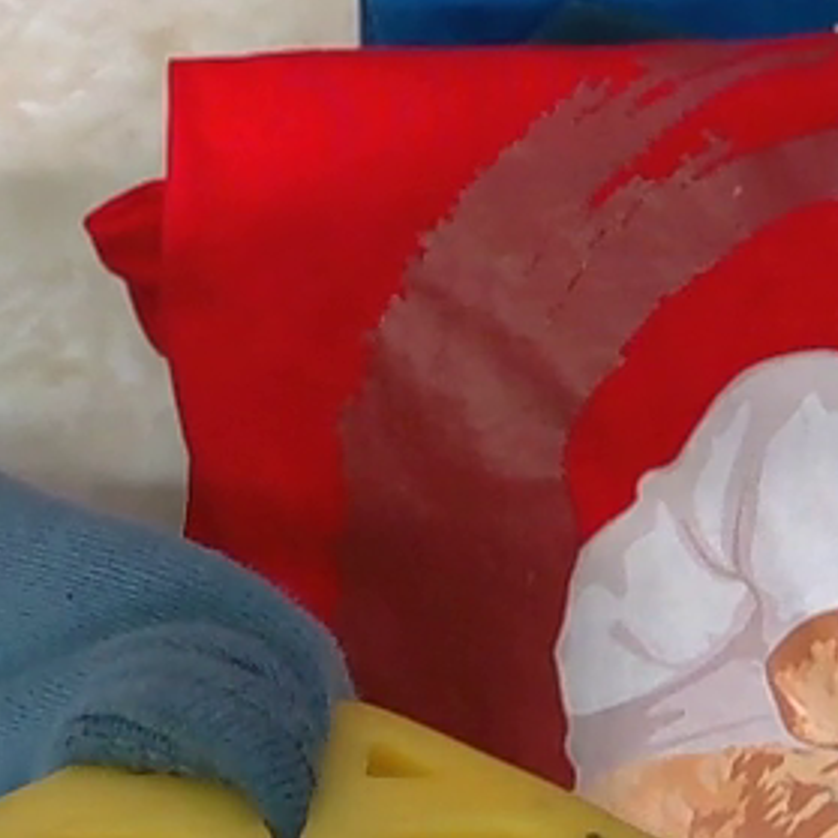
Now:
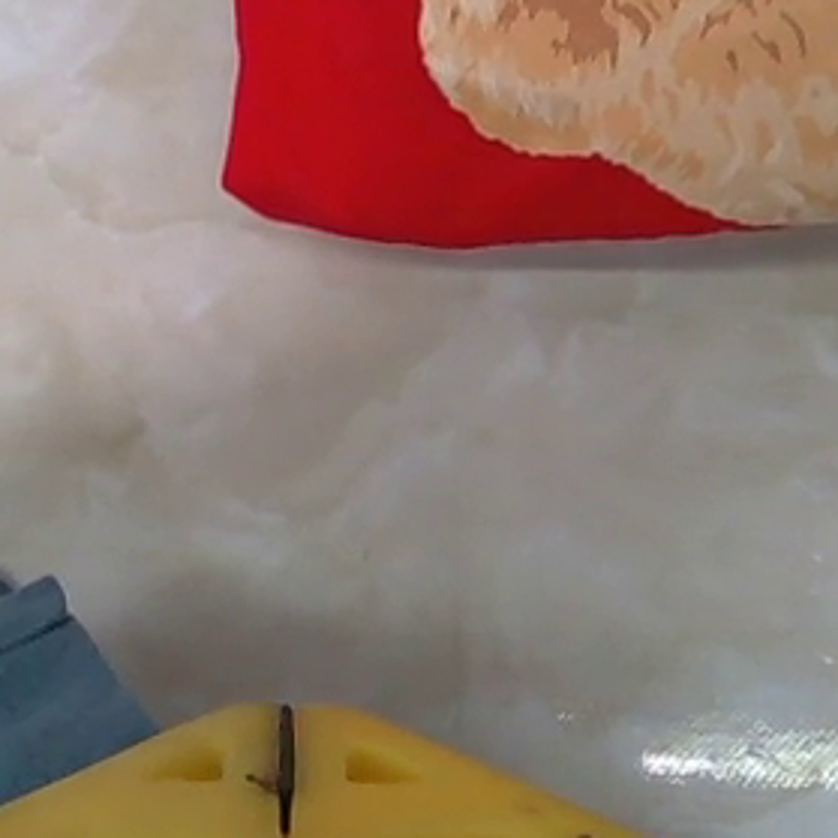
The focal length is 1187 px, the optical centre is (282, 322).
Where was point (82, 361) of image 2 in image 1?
out of view
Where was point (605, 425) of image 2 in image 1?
out of view
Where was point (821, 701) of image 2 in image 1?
out of view
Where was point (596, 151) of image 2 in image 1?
out of view
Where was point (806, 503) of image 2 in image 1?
out of view
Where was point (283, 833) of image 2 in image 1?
on the gripper
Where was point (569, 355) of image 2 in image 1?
out of view
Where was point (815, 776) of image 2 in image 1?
out of view
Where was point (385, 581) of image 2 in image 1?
out of view
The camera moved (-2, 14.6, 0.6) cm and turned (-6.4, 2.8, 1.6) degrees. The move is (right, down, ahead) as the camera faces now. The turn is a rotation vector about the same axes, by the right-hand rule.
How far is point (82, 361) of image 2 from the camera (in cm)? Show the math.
Same point in image 1: out of view, so can't triangulate
Estimated depth ≈ 25.6 cm
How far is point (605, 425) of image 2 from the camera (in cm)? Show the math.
Same point in image 1: out of view, so can't triangulate
Estimated depth ≈ 23.6 cm
